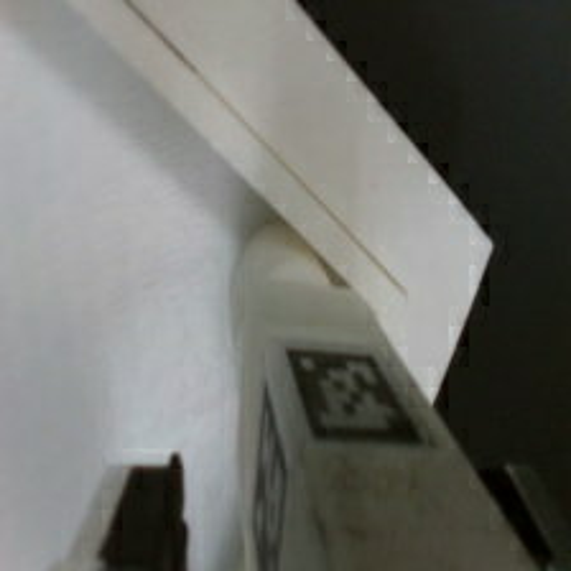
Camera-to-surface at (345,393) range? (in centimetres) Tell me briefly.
Depth: 6.6 centimeters.
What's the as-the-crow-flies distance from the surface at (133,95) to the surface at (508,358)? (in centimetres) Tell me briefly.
Looks like 15.0 centimeters.
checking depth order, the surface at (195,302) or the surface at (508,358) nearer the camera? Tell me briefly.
The surface at (195,302) is closer.
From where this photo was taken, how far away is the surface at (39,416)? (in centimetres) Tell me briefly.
Around 12.9 centimeters.
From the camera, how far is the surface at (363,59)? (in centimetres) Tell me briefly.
I'd say 13.0 centimeters.
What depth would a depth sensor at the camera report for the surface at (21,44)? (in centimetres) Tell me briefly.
Somewhere near 10.9 centimeters.
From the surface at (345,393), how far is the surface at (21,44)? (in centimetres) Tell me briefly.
My estimate is 10.3 centimeters.
